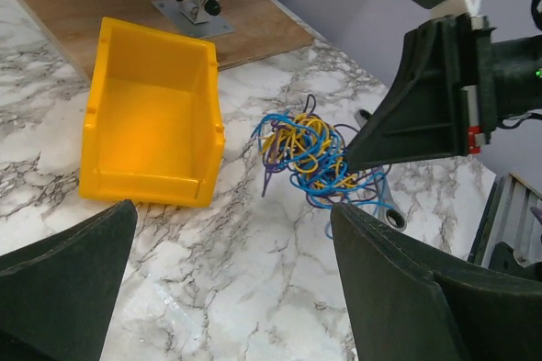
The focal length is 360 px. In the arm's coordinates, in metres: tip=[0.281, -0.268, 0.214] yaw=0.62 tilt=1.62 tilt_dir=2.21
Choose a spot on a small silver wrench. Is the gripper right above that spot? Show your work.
Small silver wrench: pixel (391, 216)
Spot straight below the gripper: (158, 347)
Gap right in the image ≈ 0.277 m
Gap up in the image ≈ 0.188 m
Image right, in the arm's axes = (cos(yaw), sin(yaw)) = (cos(0.62), sin(0.62)) = (0.814, 0.581)
Image up, in the arm's axes = (-sin(yaw), cos(yaw)) = (-0.581, 0.814)
Move = gap right × image right + gap up × image up = 0.277 × (0.814, 0.581) + 0.188 × (-0.581, 0.814) = (0.116, 0.314) m
Goal = tip + move = (0.281, -0.268) + (0.116, 0.314) = (0.397, 0.046) m
Distance to move = √(0.116² + 0.314²) = 0.335 m
Lined up (within 0.02 m)? 0.335 ≥ 0.02, so no
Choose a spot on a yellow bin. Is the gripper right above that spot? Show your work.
Yellow bin: pixel (152, 129)
Spot straight below the gripper: (158, 347)
Gap right in the image ≈ -0.046 m
Gap up in the image ≈ 0.222 m
Image right, in the arm's axes = (cos(yaw), sin(yaw)) = (cos(0.62), sin(0.62)) = (0.814, 0.581)
Image up, in the arm's axes = (-sin(yaw), cos(yaw)) = (-0.581, 0.814)
Move = gap right × image right + gap up × image up = -0.046 × (0.814, 0.581) + 0.222 × (-0.581, 0.814) = (-0.166, 0.154) m
Goal = tip + move = (0.281, -0.268) + (-0.166, 0.154) = (0.115, -0.114) m
Distance to move = √((-0.166)² + 0.154²) = 0.226 m
Lined up (within 0.02 m)? 0.226 ≥ 0.02, so no
